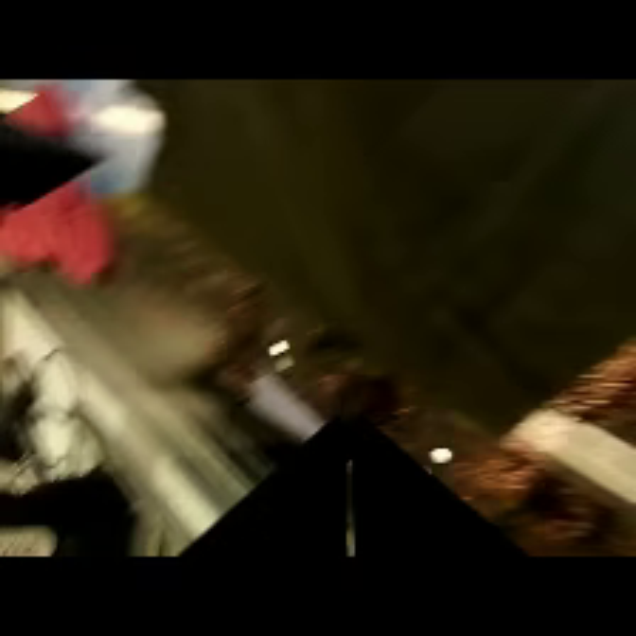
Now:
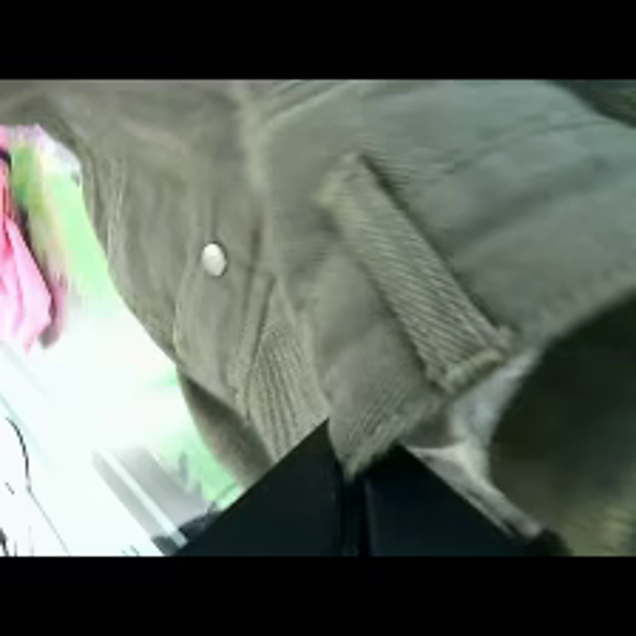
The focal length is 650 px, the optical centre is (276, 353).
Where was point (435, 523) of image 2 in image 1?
on the gripper
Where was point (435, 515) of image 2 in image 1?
on the gripper
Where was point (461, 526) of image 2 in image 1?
on the gripper
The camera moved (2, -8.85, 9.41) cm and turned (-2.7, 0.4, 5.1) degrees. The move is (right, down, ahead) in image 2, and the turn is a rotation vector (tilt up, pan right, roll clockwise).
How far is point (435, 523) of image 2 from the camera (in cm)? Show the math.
In image 1: it moves with the camera, so can't triangulate
Depth ≈ 10.8 cm
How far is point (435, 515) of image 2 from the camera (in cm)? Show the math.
In image 1: it moves with the camera, so can't triangulate
Depth ≈ 11.0 cm
